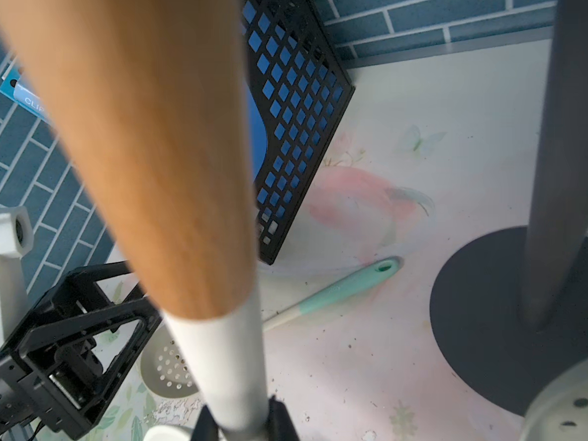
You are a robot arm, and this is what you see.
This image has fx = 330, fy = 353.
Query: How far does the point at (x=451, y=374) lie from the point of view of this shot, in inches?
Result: 12.1 in
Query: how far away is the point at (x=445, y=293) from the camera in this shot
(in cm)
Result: 33.5 cm
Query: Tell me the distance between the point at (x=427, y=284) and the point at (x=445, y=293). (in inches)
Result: 0.7 in
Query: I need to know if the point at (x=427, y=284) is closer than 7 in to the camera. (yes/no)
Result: No
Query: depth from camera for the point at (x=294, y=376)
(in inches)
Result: 14.3 in
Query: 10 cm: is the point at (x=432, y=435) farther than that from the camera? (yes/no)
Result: Yes
